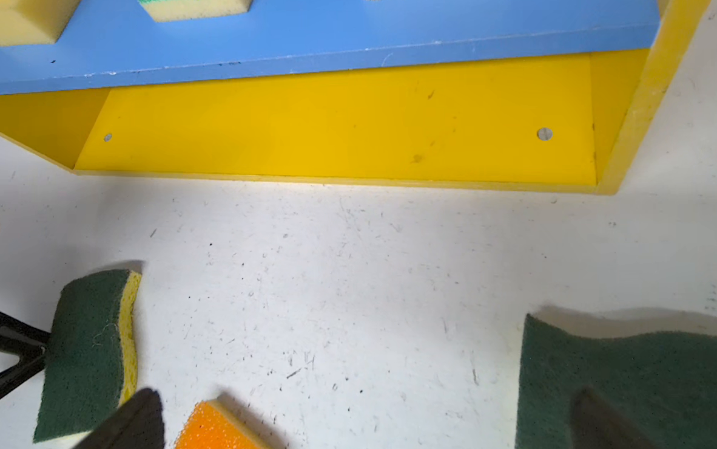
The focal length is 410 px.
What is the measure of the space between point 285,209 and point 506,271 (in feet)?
0.579

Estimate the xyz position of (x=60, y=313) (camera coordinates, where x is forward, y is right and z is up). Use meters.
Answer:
(0.368, -0.256, -0.069)

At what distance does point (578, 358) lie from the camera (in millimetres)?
222

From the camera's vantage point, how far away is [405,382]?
269 mm

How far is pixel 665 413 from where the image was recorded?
0.666 ft

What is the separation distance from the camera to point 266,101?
0.371 metres

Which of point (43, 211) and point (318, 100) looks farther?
point (43, 211)

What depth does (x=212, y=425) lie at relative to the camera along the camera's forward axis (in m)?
0.281

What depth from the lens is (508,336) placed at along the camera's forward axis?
257 mm

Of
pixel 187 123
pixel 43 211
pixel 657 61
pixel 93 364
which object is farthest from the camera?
pixel 43 211

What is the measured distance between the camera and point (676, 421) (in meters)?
0.201

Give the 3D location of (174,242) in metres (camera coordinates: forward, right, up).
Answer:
(0.368, -0.162, -0.013)

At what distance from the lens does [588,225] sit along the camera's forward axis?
26.0 cm

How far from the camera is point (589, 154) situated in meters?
0.261

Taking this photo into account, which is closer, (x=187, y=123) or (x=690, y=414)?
(x=690, y=414)

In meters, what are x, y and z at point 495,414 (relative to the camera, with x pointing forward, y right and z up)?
(0.247, 0.079, -0.100)

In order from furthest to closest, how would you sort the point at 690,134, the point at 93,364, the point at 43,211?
the point at 43,211 → the point at 93,364 → the point at 690,134

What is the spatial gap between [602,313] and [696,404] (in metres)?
0.056

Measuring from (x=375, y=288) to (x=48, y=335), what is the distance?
11.09 inches

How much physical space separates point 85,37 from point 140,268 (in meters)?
0.186

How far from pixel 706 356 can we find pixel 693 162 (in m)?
0.114

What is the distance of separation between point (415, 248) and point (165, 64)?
0.192 m

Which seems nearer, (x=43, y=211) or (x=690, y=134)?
(x=690, y=134)
